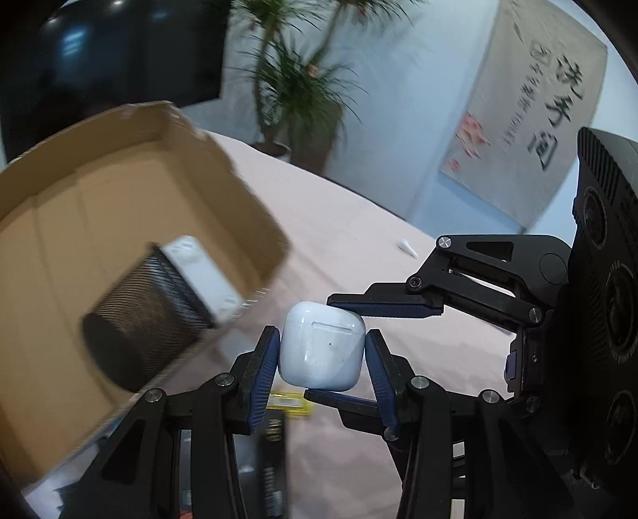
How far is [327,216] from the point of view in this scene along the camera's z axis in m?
0.456

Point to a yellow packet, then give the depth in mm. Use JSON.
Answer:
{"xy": [289, 404], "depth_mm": 219}

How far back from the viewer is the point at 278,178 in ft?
1.689

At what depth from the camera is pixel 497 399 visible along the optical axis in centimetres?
6.1

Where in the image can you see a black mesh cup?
(144,315)

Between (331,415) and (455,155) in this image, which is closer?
(331,415)

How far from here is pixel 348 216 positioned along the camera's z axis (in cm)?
46.8

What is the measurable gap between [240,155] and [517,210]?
1761 millimetres

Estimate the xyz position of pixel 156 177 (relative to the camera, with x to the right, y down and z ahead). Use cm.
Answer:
(-24.1, -13.7, 29.6)

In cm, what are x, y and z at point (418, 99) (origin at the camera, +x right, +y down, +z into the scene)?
(62.0, -104.3, 116.7)

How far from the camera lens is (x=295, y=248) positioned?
38.6 centimetres

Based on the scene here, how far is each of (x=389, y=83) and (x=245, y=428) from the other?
1681 millimetres

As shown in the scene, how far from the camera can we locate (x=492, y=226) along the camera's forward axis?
1.466 m

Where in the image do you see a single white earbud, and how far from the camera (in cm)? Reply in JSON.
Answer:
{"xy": [408, 248], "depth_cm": 44.3}

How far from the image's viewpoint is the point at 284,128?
1256mm

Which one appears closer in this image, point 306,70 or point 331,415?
point 331,415

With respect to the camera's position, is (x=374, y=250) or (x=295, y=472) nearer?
(x=295, y=472)

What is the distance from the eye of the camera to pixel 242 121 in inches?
53.58

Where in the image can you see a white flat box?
(203, 272)

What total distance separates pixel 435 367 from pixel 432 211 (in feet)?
5.225

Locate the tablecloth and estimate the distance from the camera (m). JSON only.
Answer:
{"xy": [359, 240], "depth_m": 0.429}

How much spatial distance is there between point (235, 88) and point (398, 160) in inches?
45.73

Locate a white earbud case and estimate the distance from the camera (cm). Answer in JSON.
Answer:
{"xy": [321, 352], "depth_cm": 11.6}
